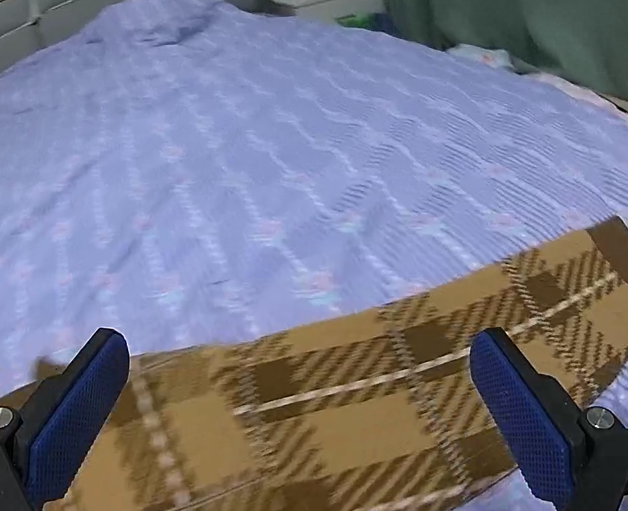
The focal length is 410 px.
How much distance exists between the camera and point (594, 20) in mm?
841

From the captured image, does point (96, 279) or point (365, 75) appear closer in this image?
point (96, 279)

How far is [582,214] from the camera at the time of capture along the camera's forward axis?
0.294 meters

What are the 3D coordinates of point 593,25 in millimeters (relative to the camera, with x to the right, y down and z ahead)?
(821, -633, 853)

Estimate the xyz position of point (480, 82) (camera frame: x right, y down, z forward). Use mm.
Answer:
(227, -226, 489)

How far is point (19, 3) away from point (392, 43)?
1.546 m

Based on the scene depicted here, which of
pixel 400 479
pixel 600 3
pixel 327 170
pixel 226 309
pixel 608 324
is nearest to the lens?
pixel 400 479

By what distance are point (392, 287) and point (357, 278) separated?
0.087ft

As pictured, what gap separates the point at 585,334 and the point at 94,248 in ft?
1.372

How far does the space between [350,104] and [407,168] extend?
0.529ft

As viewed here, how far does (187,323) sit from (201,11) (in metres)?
1.088

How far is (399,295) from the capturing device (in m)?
0.278

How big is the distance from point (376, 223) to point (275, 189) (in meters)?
0.106

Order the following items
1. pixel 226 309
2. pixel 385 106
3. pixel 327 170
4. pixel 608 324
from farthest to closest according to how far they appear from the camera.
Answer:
1. pixel 385 106
2. pixel 327 170
3. pixel 226 309
4. pixel 608 324

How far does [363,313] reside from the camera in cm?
26.3

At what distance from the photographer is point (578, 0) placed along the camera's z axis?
843mm

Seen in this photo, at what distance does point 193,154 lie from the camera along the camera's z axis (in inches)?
17.93

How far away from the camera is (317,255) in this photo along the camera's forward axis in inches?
12.37

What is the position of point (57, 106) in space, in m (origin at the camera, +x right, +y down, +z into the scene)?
(-0.585, -0.327, 0.766)

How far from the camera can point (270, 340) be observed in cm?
25.8

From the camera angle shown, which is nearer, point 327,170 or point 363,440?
point 363,440

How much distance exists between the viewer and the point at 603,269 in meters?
0.250

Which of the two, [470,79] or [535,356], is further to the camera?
[470,79]
